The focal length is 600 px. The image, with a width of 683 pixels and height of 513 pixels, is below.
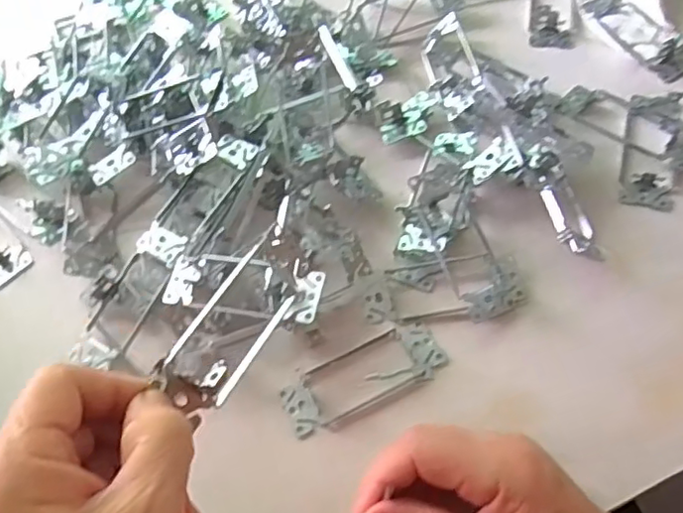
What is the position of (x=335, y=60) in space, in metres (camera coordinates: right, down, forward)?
(-0.005, -0.153, 0.474)

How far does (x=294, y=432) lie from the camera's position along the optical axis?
1.209ft

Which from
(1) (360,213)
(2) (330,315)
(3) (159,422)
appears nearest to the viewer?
(3) (159,422)

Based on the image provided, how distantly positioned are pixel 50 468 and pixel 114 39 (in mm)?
447

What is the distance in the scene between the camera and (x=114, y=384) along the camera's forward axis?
0.796ft

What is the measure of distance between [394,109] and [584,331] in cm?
21.2

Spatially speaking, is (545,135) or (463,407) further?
(545,135)

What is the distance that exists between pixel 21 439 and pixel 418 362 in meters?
0.244

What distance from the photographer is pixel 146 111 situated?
478mm

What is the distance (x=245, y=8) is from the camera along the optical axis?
549mm

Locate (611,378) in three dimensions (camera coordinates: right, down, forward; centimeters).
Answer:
(16.7, 7.6, 38.0)

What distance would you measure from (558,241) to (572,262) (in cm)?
1.7

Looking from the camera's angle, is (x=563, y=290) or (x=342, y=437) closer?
(x=342, y=437)

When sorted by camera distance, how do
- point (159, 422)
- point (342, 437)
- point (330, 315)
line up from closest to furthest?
point (159, 422), point (342, 437), point (330, 315)

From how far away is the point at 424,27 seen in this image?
53.1 cm

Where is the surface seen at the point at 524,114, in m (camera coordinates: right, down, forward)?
(0.130, -0.101, 0.439)

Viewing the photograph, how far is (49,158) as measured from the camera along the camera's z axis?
44.4cm

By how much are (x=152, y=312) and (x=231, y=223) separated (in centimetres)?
8.1

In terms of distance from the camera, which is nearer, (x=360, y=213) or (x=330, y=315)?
(x=330, y=315)

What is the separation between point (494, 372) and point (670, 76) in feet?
0.944

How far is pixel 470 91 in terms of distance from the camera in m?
0.468

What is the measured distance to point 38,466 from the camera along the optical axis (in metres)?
0.198

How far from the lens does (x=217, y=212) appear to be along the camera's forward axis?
42.5 cm
